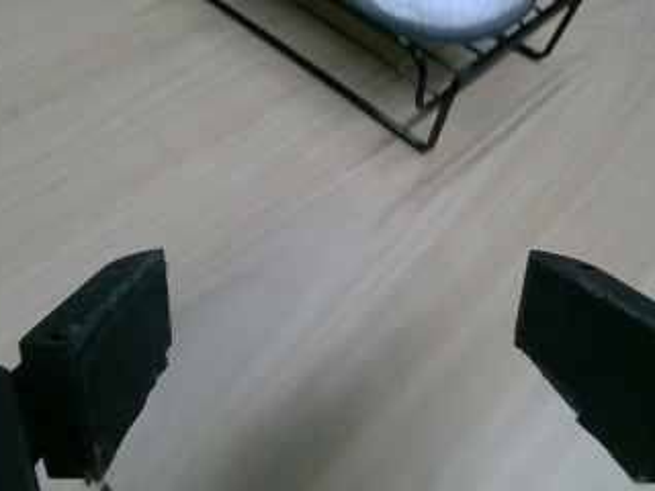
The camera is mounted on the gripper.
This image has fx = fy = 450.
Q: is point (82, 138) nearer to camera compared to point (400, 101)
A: yes
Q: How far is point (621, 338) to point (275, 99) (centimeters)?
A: roughly 18.6 cm
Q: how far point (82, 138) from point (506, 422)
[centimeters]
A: roughly 20.7 cm
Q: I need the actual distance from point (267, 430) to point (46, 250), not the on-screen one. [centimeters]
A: roughly 10.9 cm
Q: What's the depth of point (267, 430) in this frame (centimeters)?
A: roughly 14.1 cm
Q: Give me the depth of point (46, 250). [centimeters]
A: roughly 16.5 cm
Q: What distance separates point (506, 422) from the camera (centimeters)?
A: roughly 15.0 cm
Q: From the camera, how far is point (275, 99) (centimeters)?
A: roughly 22.0 cm
